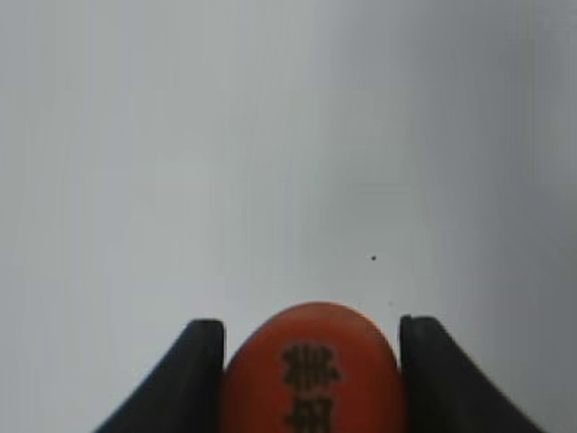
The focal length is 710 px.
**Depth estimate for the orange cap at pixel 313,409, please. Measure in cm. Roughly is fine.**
Its depth is about 10 cm.

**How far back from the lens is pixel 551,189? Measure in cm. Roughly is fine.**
Looks like 22 cm.

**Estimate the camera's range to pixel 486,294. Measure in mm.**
The camera is 226 mm from pixel 486,294.

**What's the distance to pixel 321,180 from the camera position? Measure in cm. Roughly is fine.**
23 cm, roughly.

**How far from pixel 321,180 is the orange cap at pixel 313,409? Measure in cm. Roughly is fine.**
Looks like 14 cm.

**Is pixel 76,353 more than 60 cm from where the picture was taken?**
Nope.

